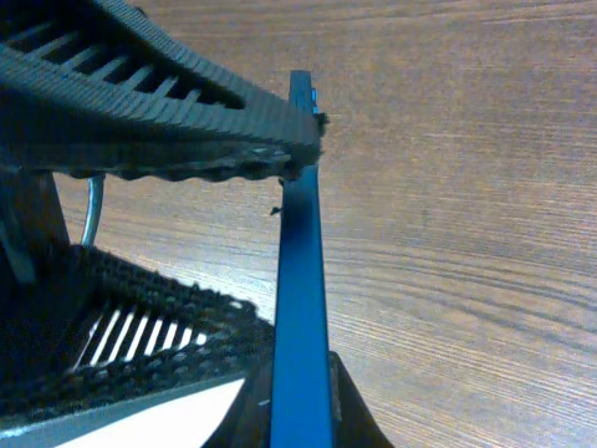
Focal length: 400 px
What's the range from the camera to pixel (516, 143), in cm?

Approximately 21.0 centimeters.

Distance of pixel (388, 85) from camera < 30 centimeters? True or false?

True.

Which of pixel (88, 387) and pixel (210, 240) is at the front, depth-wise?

Pixel (88, 387).

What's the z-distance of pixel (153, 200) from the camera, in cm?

Approximately 33.8 centimeters.

